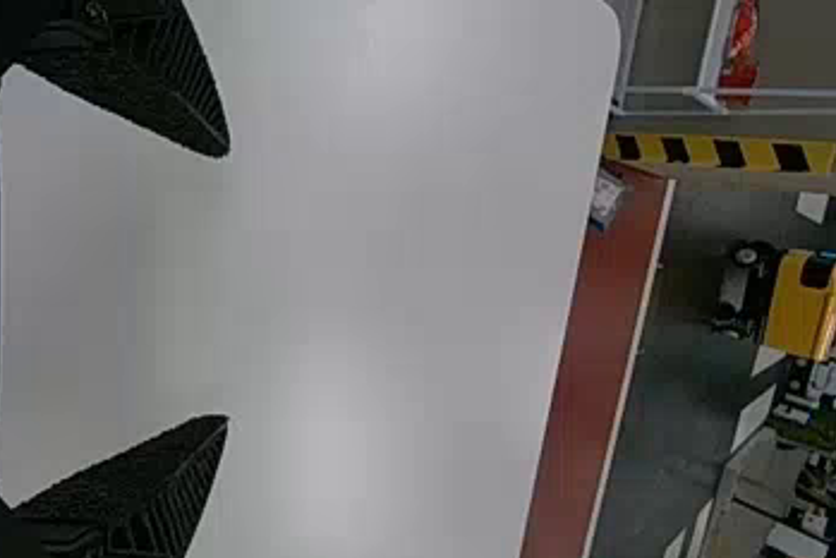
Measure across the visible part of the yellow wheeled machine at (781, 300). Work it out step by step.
Physical size ≈ 74.6 cm
Edges: (770, 347), (794, 249)
Size in the image = √((794 - 770)² + (347 - 249)²) = 101 px
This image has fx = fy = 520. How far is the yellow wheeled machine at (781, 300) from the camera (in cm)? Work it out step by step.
Distance = focal length · physical size / size in the image = 520 · 74.6 / 101 = 384.1 cm
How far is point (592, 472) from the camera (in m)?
2.924
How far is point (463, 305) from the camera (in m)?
0.430
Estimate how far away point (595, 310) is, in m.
2.483
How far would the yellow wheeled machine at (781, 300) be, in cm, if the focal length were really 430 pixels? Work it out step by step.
Distance = focal length · physical size / size in the image = 430 · 74.6 / 101 = 317.6 cm
